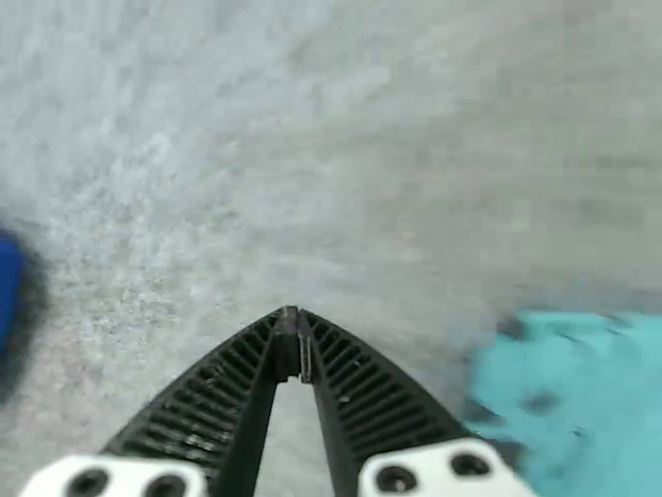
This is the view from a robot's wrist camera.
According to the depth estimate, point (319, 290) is 0.167 m from the camera.
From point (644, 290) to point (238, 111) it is 0.158 m.
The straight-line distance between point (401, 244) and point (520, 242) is 0.042 m.
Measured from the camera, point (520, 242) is 0.166 m away.
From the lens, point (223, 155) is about 0.155 m away.
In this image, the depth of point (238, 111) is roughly 0.152 m.
